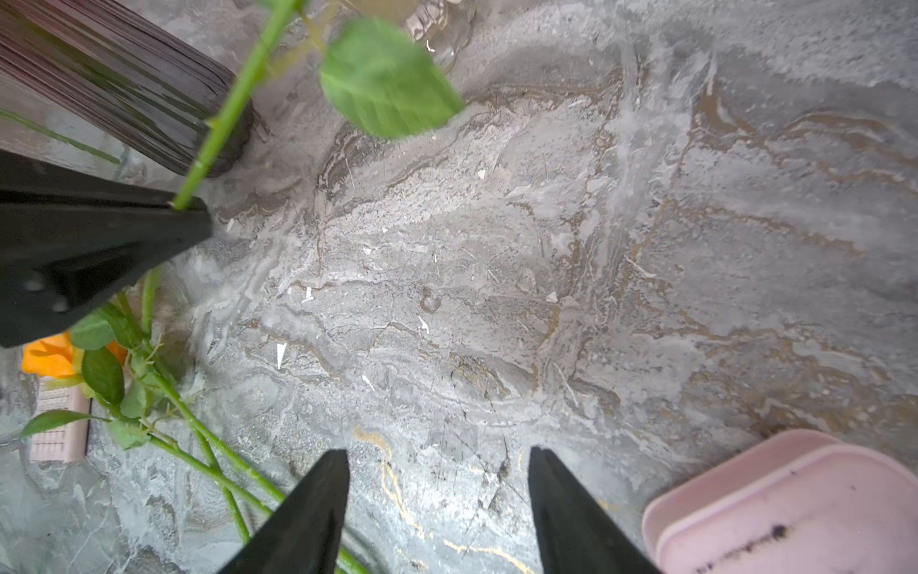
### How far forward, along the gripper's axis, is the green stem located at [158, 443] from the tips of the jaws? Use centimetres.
13.6 cm

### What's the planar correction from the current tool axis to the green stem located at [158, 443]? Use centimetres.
25.9 cm left; 16.5 cm down

